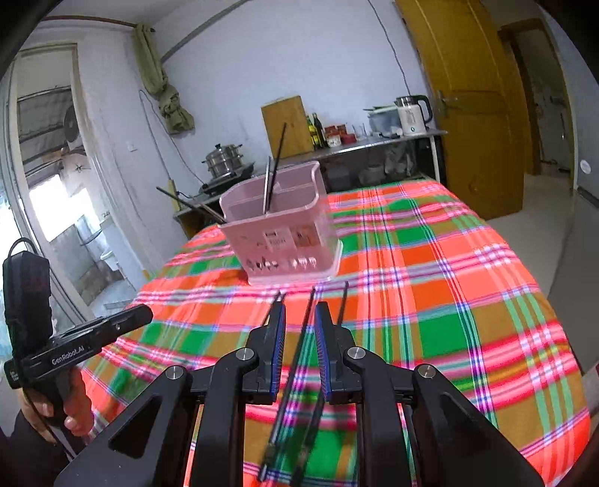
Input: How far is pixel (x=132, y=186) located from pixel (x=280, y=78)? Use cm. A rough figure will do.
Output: Estimated: 127 cm.
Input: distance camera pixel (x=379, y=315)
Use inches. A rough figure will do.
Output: Somewhere near 9 in.
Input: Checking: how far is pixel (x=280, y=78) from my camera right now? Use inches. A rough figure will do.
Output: I'd say 52 in.
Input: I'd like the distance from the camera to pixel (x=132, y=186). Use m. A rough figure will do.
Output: I'd say 1.12 m.
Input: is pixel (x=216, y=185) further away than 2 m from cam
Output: no
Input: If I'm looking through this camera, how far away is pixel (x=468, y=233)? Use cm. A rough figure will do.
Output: Its depth is about 27 cm.
